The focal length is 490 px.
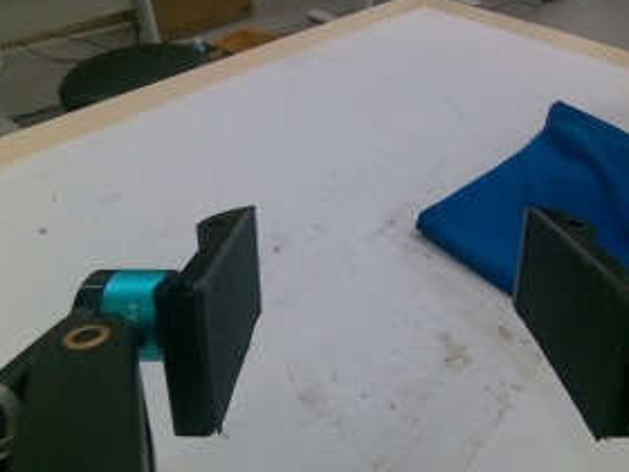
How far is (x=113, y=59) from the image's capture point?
105.6 centimetres

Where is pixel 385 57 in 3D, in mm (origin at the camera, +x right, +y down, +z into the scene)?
(74, -185, 501)

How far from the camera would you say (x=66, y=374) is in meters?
0.064

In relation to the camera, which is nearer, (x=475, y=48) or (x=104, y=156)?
(x=104, y=156)

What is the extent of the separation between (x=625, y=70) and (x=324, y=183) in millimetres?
361

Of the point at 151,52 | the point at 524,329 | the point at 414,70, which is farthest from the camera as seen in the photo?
the point at 151,52

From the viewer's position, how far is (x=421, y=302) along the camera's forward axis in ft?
0.871

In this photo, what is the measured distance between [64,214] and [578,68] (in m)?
0.483

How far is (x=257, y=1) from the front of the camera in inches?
97.16

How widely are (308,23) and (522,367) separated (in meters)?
2.260

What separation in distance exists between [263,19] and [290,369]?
2323 millimetres

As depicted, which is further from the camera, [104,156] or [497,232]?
[104,156]

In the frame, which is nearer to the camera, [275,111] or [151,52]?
[275,111]

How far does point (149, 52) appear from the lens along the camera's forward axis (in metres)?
1.083

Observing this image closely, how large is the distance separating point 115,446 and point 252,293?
0.051 metres

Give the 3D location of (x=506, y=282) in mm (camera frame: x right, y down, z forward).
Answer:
(108, 26, 267)

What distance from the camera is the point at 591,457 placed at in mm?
200

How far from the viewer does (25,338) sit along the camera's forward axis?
257mm

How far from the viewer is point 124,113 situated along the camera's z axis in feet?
1.395

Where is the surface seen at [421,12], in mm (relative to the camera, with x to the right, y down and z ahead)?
(133, -277, 596)

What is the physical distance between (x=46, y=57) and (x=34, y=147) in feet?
6.320

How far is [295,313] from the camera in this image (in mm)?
263

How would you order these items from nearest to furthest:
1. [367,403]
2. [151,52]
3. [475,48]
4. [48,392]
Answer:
[48,392] → [367,403] → [475,48] → [151,52]
